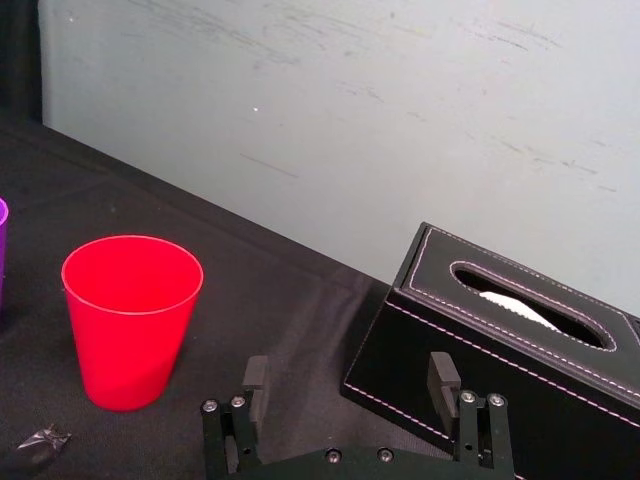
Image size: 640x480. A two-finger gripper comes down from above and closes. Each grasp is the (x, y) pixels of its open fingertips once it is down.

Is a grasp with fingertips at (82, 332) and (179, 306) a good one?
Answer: No

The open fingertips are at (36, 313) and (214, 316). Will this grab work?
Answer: Yes

